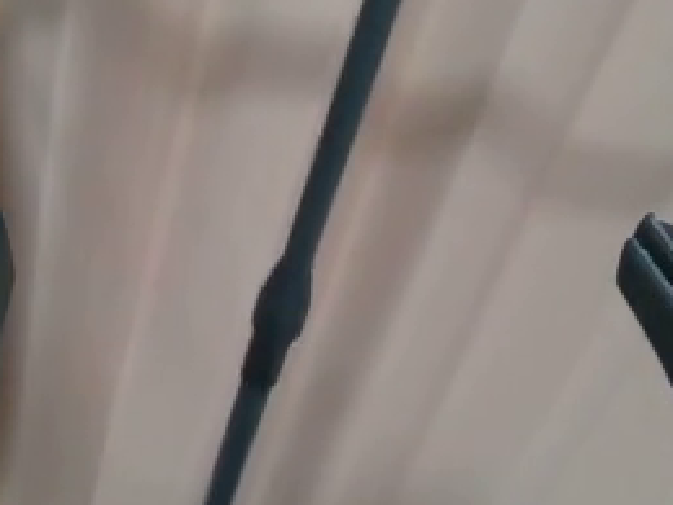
[request] Would you say pixel <441, 314> is behind pixel <656, 117>, depth-wise, from the camera's view? Write 1 for yes and 0 for no.
[reply] 1
[request] Would you say pixel <568, 312> is behind pixel <430, 1>, depth-wise, from the camera's view? Write 1 for yes and 0 for no.
[reply] 1
[request] How far from the camera would you say pixel <234, 280> is?
[reply] 85.2 cm
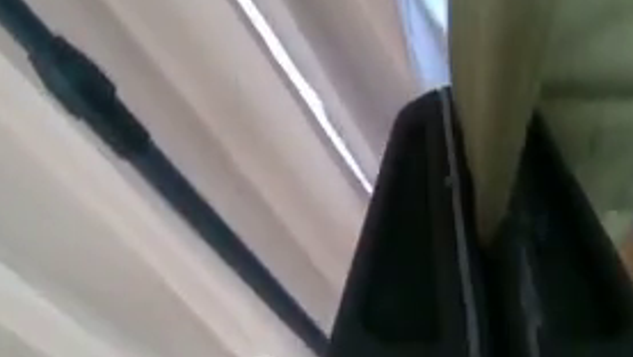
[request] Would you say pixel <74, 1> is behind pixel <298, 229>, depth-wise, from the camera's view? Write 1 for yes and 0 for no.
[reply] 0
[request] Would you say pixel <156, 330> is behind pixel <259, 92>, depth-wise, from the camera's view? Write 1 for yes and 0 for no.
[reply] 1
[request] How far from the camera would you say pixel <60, 239> is?
[reply] 86.3 cm
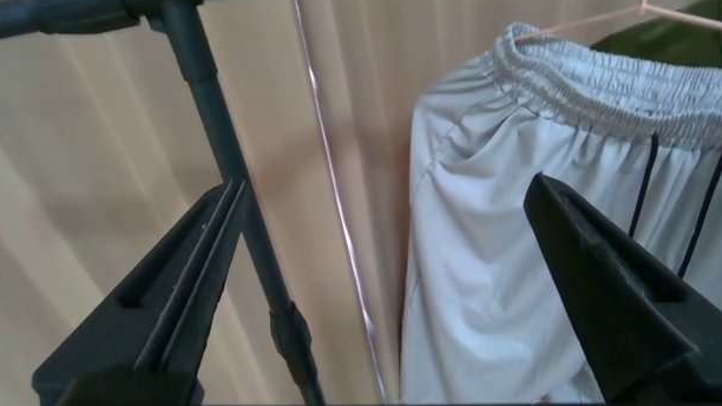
[request] Would you say pixel <689, 111> is behind pixel <487, 361>, depth-wise, from the camera's view? Write 1 for yes and 0 for no.
[reply] 0
[request] Would you say pixel <39, 85> is behind pixel <478, 161>, depth-wise, from the camera's view? Write 1 for yes and 0 for no.
[reply] 1
[request] How far from the camera would you say pixel <132, 58> is?
[reply] 41.0 cm
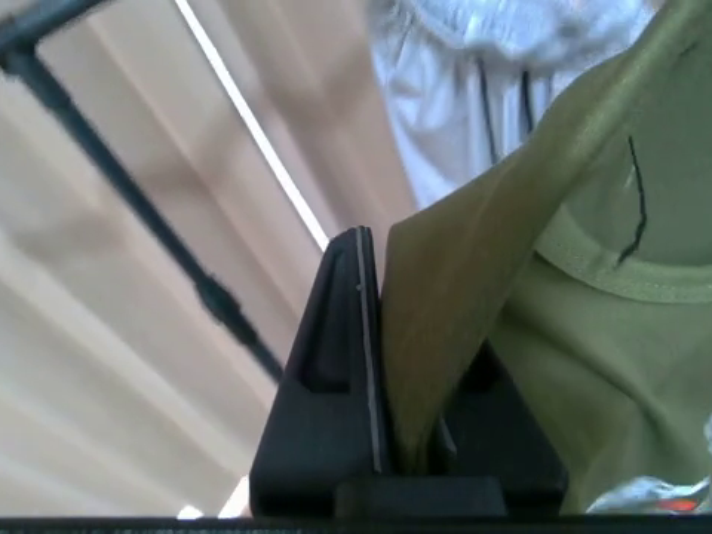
[request] Would you say pixel <172, 340> is behind pixel <211, 155>, depth-wise, from the camera's view? Write 1 for yes and 0 for no.
[reply] 1
[request] Would you say pixel <238, 264> is behind pixel <209, 104>, depth-wise, from the camera's view? Write 1 for yes and 0 for no.
[reply] 1
[request] How far from the camera would you say pixel <276, 163> is?
[reply] 70.5 cm
